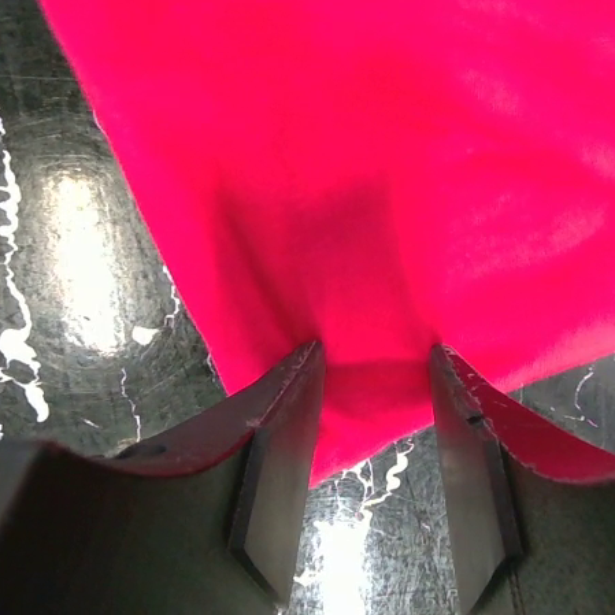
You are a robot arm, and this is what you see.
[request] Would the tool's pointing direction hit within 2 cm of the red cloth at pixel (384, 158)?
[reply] Nope.
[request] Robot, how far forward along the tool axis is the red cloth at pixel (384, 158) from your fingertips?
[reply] Approximately 31 mm.
